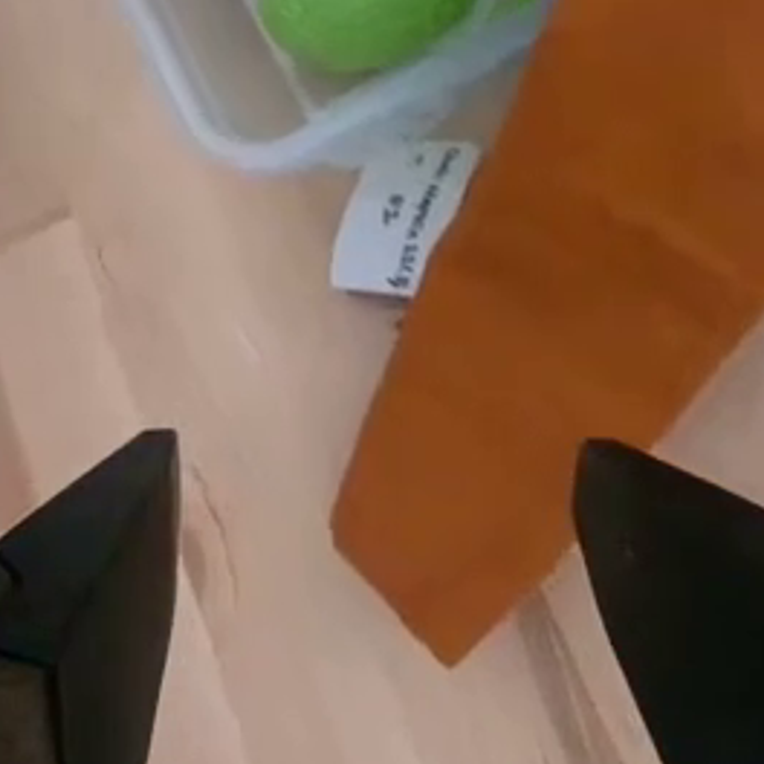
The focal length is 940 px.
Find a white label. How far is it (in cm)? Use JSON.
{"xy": [409, 218], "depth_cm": 26.3}
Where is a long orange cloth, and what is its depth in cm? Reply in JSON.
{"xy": [719, 166], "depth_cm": 19.9}
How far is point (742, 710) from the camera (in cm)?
7.6
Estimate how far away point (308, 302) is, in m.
0.282
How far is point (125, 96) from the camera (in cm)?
31.2
